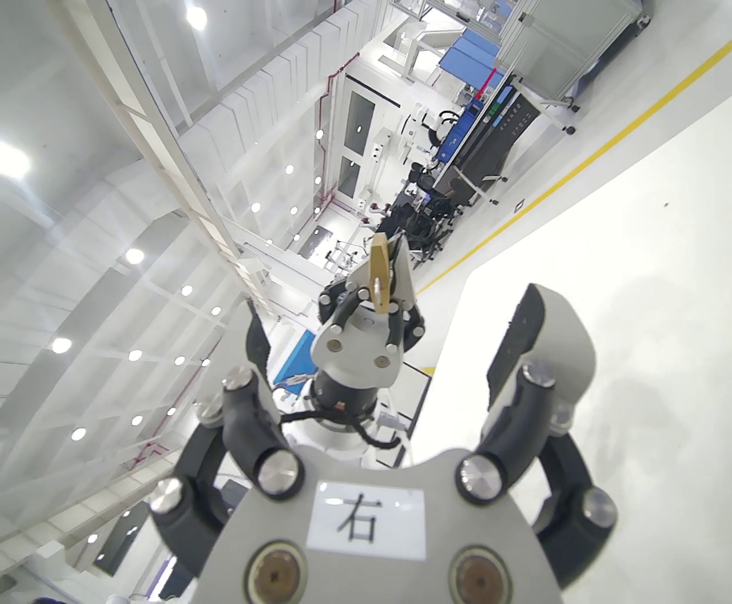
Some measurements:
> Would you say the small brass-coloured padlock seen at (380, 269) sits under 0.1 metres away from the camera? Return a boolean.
false
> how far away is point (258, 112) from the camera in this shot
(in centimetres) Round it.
432 centimetres
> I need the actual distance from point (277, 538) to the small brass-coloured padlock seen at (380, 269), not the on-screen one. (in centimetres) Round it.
14 centimetres
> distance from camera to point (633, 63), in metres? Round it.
1.80 metres
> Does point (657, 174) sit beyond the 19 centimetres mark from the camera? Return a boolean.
true
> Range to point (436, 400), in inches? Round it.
23 inches
